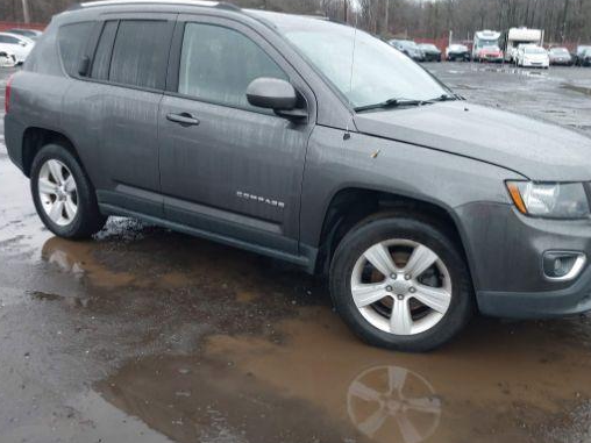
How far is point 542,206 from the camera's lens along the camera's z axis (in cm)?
311

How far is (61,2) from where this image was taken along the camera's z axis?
68.9m

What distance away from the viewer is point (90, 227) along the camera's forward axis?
513 centimetres

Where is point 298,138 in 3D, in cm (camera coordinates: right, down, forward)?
(2, -49, 368)

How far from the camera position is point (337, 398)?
3.12 meters

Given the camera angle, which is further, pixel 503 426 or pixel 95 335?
pixel 95 335

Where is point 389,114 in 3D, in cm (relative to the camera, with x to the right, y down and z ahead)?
(56, -65, 368)

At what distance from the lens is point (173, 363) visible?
344 cm

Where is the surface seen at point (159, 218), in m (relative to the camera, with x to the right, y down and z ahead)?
(-0.98, -0.03, 4.49)

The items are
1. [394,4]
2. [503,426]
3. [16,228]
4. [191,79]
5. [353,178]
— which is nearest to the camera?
[503,426]

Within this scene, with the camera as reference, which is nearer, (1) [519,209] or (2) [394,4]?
(1) [519,209]

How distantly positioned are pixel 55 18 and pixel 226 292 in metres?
2.85

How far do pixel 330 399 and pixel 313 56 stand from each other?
2109mm

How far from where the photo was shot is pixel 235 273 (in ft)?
15.4

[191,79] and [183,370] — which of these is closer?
[183,370]

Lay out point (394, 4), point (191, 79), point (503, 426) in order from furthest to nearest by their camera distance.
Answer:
point (394, 4), point (191, 79), point (503, 426)

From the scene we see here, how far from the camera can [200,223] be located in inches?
167

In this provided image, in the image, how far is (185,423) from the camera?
9.58ft

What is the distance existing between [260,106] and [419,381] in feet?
5.88

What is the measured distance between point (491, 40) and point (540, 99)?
3379 centimetres

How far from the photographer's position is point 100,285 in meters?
4.45

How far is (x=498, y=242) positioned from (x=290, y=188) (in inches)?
50.0

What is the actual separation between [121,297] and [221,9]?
208 centimetres
